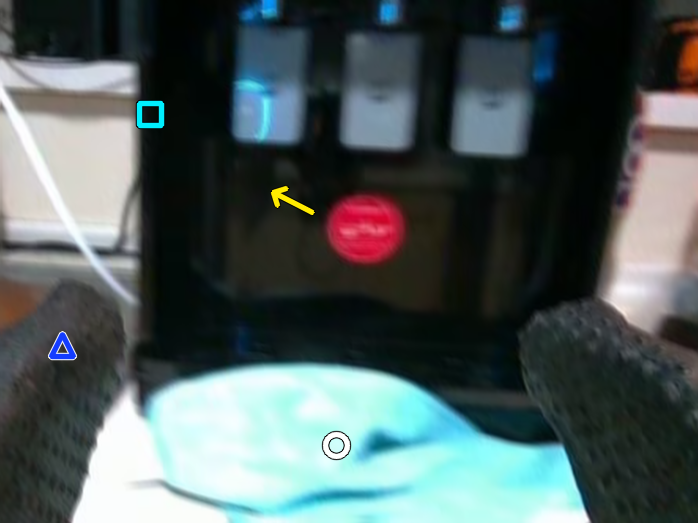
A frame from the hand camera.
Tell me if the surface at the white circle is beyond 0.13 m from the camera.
yes
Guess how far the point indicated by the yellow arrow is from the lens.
0.380 m
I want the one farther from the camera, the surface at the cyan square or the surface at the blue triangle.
the surface at the cyan square
